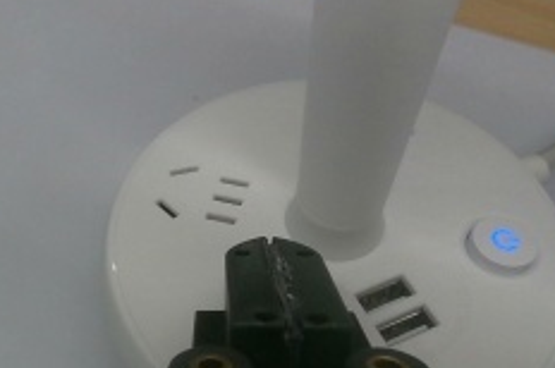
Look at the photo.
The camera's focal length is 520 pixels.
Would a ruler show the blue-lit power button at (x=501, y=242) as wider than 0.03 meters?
no

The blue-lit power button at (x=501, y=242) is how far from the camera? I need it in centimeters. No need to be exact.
about 12 centimeters

